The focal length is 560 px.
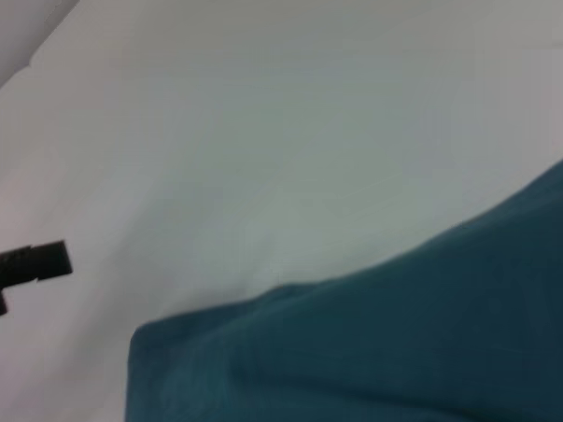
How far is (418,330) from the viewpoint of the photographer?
25.9 centimetres

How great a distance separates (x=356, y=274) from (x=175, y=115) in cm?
26.8

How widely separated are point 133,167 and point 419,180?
258 mm

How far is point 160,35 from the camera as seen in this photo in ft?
2.02

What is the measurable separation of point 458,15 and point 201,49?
0.25 meters

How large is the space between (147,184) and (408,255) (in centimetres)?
24.2

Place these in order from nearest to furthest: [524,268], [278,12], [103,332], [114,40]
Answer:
[524,268], [103,332], [278,12], [114,40]

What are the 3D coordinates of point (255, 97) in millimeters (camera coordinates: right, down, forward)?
(-21, -91, 453)

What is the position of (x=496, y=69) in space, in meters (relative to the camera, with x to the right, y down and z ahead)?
(0.130, -0.085, 0.344)

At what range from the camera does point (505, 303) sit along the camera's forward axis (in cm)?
24.8

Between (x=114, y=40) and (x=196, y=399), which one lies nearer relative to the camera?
(x=196, y=399)

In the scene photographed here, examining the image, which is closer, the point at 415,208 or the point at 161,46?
the point at 415,208

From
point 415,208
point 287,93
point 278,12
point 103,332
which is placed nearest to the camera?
point 415,208

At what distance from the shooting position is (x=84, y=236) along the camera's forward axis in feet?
1.48

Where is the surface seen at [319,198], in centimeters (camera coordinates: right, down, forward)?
(2.4, -0.8, 35.0)

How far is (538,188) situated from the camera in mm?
278

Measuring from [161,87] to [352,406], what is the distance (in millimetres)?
383

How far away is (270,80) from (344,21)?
0.250ft

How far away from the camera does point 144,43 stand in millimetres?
624

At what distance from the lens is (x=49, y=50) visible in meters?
0.76

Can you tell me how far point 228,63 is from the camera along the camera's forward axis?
0.51 metres

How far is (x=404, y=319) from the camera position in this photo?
0.27 m

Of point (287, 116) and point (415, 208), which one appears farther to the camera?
point (287, 116)
